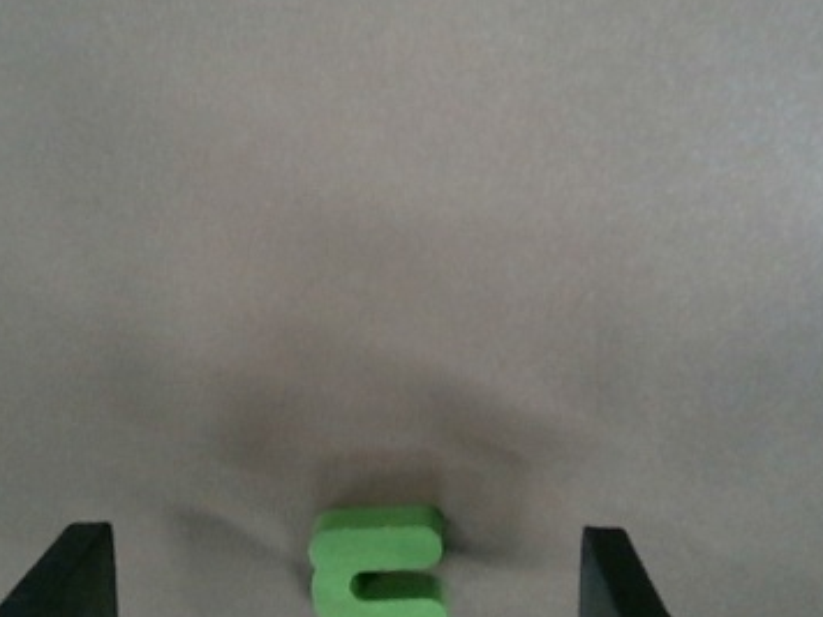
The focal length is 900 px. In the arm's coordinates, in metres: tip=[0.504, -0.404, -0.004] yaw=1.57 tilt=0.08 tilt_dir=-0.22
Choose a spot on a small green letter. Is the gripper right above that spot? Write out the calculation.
Small green letter: at (377, 574)
Where the gripper would land: (346, 586)
Gap right in the image ≈ 0.006 m
Gap up in the image ≈ 0.000 m
Image right, in the arm's axes = (cos(yaw), sin(yaw)) = (cos(1.57), sin(1.57)) = (0.001, 1.000)
Image up, in the arm's axes = (-sin(yaw), cos(yaw)) = (-1.000, 0.001)
Move = gap right × image right + gap up × image up = 0.006 × (0.001, 1.000) + 0.000 × (-1.000, 0.001) = (0.000, 0.006) m
New position = tip + move = (0.504, -0.404) + (0.000, 0.006) = (0.504, -0.398) m
Distance to move = √(0.000² + 0.006²) = 0.006 m
Lined up (within 0.02 m)? 0.006 < 0.02, so yes
